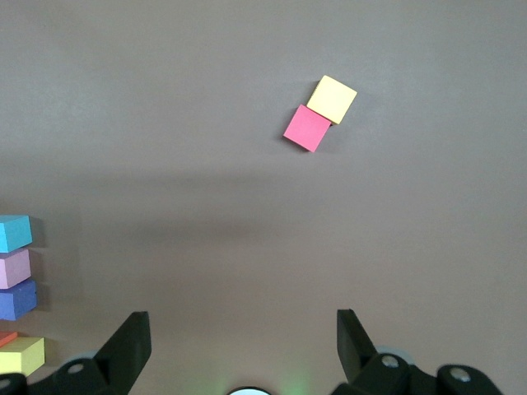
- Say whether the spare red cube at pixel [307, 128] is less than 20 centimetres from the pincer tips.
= no
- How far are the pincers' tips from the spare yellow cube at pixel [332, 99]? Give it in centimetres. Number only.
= 43.8
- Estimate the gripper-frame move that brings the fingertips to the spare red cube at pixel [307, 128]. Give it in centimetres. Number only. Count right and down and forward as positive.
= (8.5, -13.3, 39.0)
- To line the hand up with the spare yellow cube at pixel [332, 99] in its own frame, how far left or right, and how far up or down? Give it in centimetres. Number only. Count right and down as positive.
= (12.4, -17.9)
